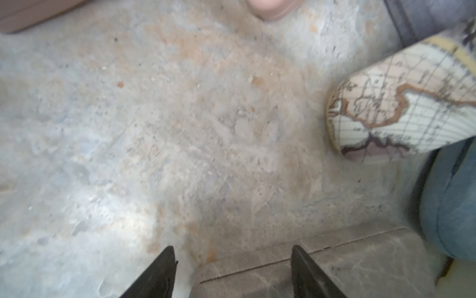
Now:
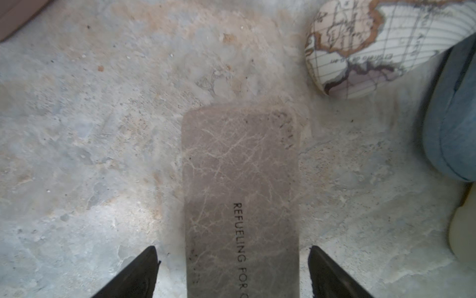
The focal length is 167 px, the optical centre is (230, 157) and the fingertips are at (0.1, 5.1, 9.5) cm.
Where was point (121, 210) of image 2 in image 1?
[113, 241]
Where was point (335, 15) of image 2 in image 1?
[364, 89]
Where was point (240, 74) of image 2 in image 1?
[262, 118]
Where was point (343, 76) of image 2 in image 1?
[363, 144]
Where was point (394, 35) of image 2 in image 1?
[415, 121]
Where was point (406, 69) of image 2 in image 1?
[420, 151]
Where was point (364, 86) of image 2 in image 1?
[380, 157]
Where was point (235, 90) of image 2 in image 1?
[255, 133]
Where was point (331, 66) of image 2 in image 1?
[353, 133]
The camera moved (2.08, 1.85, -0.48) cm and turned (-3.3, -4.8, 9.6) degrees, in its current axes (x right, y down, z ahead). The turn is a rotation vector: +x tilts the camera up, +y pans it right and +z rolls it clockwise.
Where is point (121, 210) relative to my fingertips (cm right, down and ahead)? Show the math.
Same point in image 1: (113, 241)
Lens distortion: small
Corrected for the turn = (113, 241) rotated by (3.3, 4.8, -9.6) degrees = (149, 241)
Disparity in y = 241 - 210 = 31 px
Pixels from centre = 241 - 157 = 84 px
Depth = (focal length * move down - pixels from centre * move ahead) / disparity = (167 * 1.85 - 84 * (-0.48)) / 31 = (308.95 - (-40.32)) / 31 = 349.27 / 31 = 11.3 cm
Right of the camera ~ -7.4 cm
Down from the camera ~ 3.3 cm
From the fingertips = (right, down, depth) - fingertips = (-7.4, 3.3, 11.3) - (0.1, 5.1, 9.5) = (-7.5, -1.8, 1.8) cm
Would closing now pinch that exact spot? no
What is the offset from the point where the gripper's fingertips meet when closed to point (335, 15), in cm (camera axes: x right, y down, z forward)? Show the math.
Same point in image 1: (364, 89)
Lens distortion: small
Corrected for the turn = (364, 89) rotated by (3.3, 4.8, -9.6) degrees = (377, 47)
Disparity in x = 377 - 335 = 42 px
Pixels from centre = 377 - 230 = 147 px
Depth = (focal length * move right - pixels from centre * move ahead) / disparity = (167 * 2.08 - 147 * (-0.48)) / 42 = (347.36 - (-70.56)) / 42 = 417.92 / 42 = 10.0 cm
Right of the camera ~ 6.3 cm
Down from the camera ~ -7.9 cm
From the fingertips = (right, down, depth) - fingertips = (6.3, -7.9, 10.0) - (0.1, 5.1, 9.5) = (6.2, -13.0, 0.5) cm
Would closing now pinch that exact spot? no
